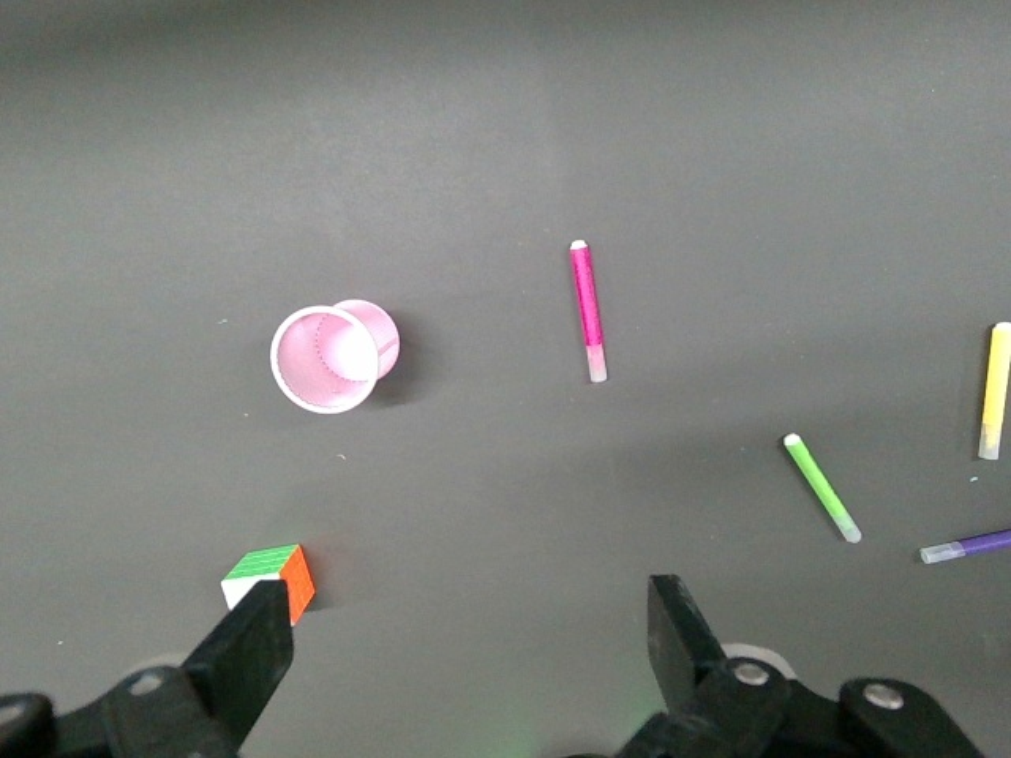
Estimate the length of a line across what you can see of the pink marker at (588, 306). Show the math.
Physical size: about 13.3 cm
Edge pixels: (578, 240), (600, 380)
Apparent size = sqrt((600 - 578)^2 + (380 - 240)^2) = 142 px
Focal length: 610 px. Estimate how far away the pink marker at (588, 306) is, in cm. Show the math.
Distance = focal length * physical size / apparent size = 610 * 13.3 / 142 = 57.1 cm
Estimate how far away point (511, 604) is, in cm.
65.4
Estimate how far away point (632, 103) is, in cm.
53.2
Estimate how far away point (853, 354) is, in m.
0.575
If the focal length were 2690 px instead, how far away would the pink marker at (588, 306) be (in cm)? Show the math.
Distance = focal length * physical size / apparent size = 2690 * 13.3 / 142 = 252.0 cm
